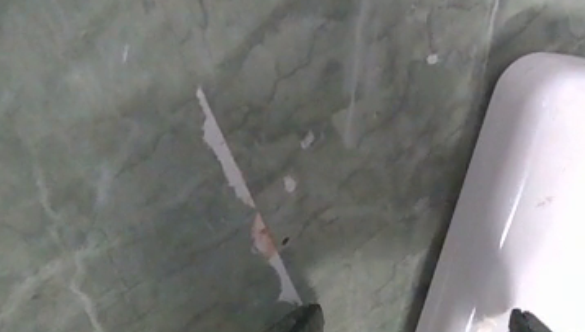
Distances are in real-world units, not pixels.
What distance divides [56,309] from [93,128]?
0.112 feet

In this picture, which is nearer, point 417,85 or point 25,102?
point 25,102

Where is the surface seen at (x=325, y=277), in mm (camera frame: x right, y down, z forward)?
(7, 24, 150)

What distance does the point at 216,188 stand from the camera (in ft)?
0.433

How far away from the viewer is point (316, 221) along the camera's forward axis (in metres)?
0.143

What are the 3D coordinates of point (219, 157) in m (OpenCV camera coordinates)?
(-0.012, -0.001, 0.130)

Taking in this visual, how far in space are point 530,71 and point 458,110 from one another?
0.69 inches

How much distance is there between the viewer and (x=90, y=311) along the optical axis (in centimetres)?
13.3

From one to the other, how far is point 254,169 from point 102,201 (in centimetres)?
2.6

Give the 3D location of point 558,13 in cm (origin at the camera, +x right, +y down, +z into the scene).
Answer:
(5.5, -3.2, 14.3)

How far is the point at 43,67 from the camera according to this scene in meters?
0.114

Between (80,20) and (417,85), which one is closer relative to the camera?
(80,20)

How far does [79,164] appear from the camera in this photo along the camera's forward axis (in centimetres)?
12.2

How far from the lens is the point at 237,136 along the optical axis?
129 millimetres

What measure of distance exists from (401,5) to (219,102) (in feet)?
0.120

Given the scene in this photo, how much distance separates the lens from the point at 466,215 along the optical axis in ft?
0.479

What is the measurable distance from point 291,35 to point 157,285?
5.2cm

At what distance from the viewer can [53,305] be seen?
0.427 feet

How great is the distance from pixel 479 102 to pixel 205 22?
0.059 m

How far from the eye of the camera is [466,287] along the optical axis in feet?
0.475
